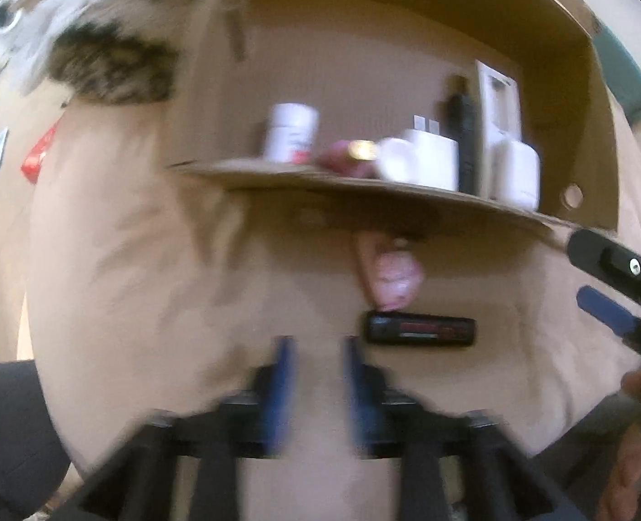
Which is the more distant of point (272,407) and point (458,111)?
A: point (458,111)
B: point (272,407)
A
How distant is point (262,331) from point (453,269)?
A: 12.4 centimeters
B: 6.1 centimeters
A
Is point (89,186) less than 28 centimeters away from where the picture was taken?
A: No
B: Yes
B
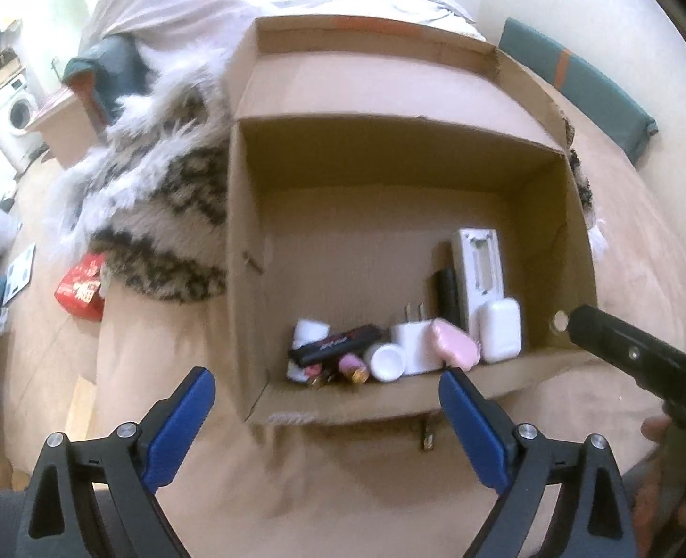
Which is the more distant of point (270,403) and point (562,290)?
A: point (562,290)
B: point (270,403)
A
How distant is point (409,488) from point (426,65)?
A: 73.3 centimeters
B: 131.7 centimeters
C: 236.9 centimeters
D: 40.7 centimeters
D
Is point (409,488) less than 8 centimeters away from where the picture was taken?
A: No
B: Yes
A
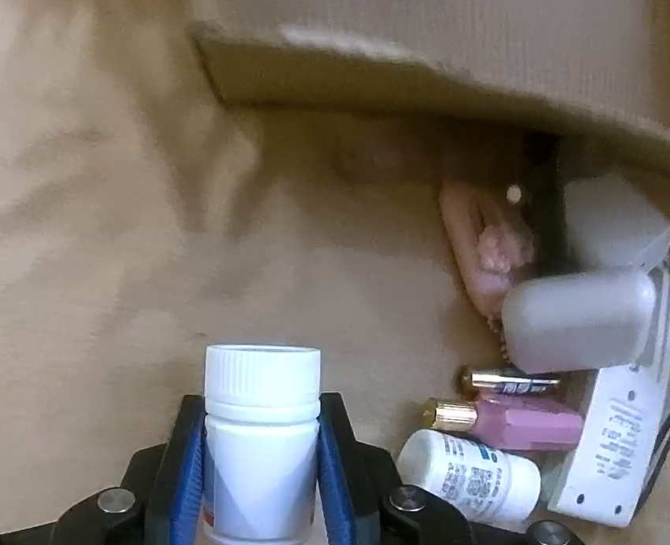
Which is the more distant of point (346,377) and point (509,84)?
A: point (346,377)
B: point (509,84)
A
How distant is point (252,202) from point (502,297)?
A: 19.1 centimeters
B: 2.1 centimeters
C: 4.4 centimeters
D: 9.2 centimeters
D
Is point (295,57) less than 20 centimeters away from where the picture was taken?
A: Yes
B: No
A
